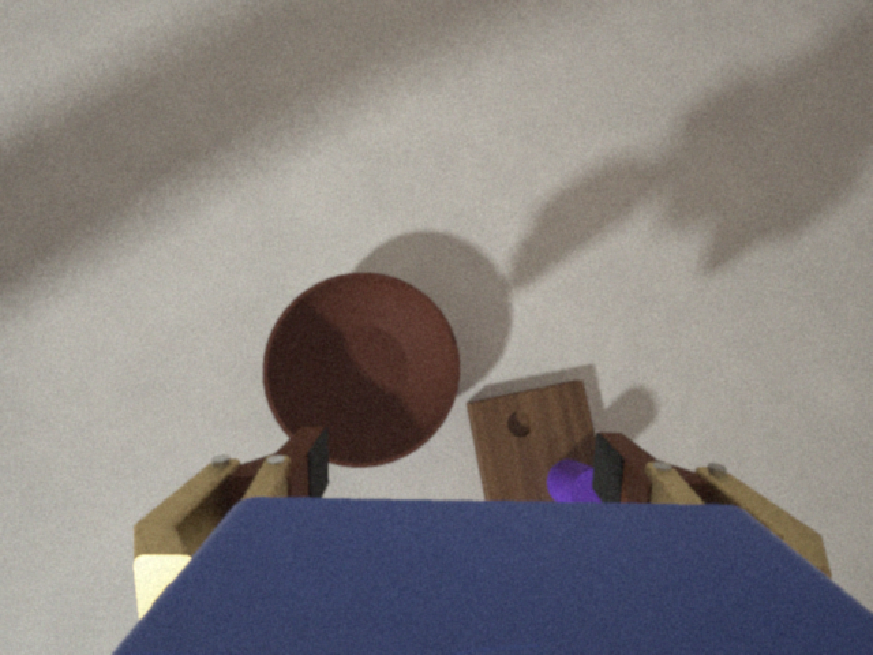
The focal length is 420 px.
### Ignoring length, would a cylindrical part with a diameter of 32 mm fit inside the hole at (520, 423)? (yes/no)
No

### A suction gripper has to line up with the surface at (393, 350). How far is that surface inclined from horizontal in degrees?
0°

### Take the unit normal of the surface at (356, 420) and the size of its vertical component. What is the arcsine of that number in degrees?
57°

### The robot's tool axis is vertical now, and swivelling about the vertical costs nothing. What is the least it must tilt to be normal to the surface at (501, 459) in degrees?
0°

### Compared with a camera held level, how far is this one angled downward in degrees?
78°

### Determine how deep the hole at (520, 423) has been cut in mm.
5 mm

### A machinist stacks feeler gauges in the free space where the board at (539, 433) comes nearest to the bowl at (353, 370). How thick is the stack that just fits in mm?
18 mm

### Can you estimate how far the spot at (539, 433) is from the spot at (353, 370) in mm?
110 mm

